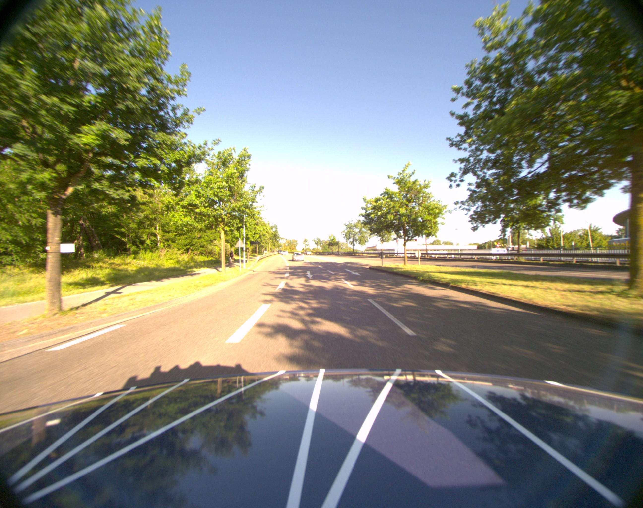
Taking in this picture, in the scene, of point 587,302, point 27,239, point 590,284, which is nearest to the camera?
point 587,302

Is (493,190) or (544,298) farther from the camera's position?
(493,190)

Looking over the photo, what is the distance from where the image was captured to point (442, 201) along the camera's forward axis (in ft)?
54.8

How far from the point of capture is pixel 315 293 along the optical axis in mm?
9471

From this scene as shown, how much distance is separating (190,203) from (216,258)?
18663 mm

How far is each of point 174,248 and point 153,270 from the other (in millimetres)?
7790

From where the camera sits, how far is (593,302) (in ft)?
18.1

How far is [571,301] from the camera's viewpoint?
226 inches

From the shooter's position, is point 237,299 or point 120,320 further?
point 237,299

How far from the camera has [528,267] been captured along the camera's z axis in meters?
15.4

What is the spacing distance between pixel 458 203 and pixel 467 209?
1.29ft

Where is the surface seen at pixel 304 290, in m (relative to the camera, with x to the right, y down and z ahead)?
(-0.83, 1.56, 10.28)

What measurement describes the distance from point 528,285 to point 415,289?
3754mm

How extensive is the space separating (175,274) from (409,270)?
16820 millimetres

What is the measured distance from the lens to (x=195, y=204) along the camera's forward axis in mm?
13083

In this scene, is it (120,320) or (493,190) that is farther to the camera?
(493,190)

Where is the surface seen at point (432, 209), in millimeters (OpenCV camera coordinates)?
(7953, -3431, 16373)

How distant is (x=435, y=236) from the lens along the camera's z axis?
1184 inches

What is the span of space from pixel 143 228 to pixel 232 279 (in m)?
20.9

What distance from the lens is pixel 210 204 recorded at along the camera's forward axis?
57.0 feet

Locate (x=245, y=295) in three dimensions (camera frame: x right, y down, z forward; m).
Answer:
(-3.34, 1.69, 9.76)

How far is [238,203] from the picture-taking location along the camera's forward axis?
15.7m

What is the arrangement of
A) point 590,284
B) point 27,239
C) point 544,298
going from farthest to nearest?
point 27,239
point 590,284
point 544,298
